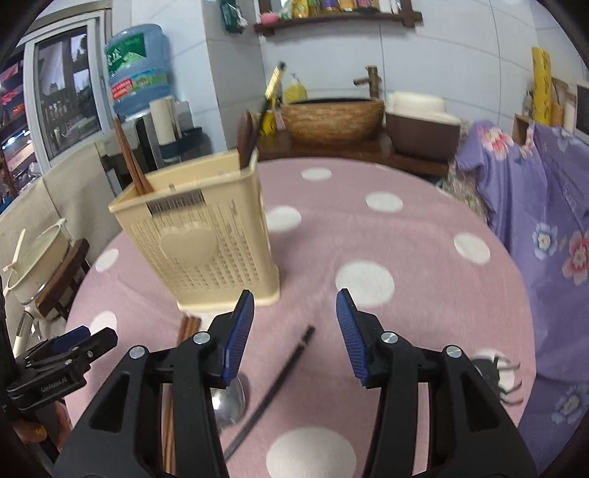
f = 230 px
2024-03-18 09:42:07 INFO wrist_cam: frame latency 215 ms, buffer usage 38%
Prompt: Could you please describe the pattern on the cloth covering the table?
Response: The cloth is pink with white polka dots.

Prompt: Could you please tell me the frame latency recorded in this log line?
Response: The recorded frame latency is 215 ms.

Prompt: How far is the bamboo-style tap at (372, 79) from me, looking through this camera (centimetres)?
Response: 72.2

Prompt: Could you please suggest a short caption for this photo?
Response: Gripper above a table with utensils

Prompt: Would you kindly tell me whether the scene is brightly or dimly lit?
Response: The scene is brightly and fairly evenly lit.

